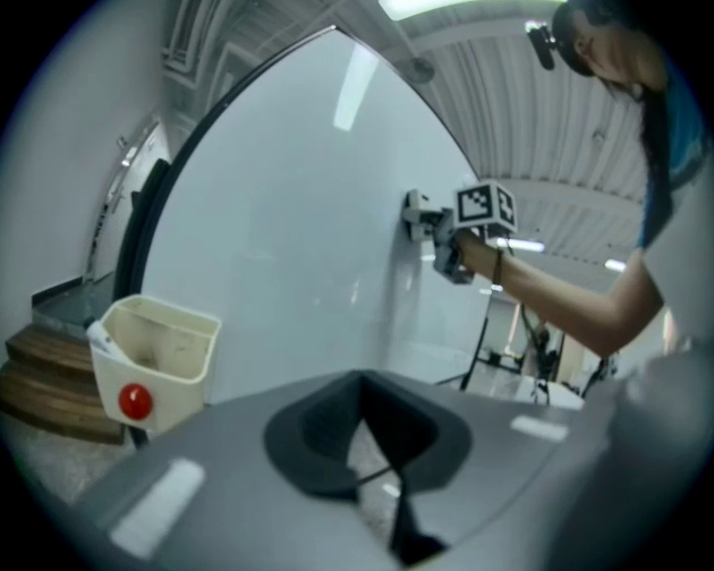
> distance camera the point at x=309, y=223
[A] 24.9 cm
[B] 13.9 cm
[A]
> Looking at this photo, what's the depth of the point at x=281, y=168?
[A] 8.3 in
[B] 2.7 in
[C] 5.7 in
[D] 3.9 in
[A]
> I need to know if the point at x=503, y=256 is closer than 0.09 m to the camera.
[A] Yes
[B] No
[B]
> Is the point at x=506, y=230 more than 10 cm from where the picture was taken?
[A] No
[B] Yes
[B]
